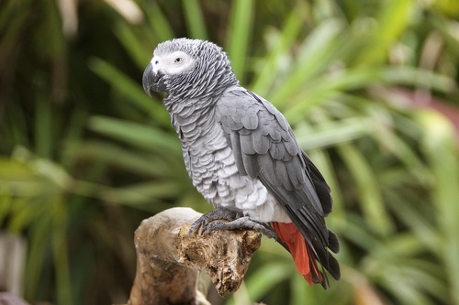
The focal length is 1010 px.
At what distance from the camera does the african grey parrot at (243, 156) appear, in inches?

41.8 in from the camera.

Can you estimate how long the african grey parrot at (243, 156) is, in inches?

12.2 in end to end.

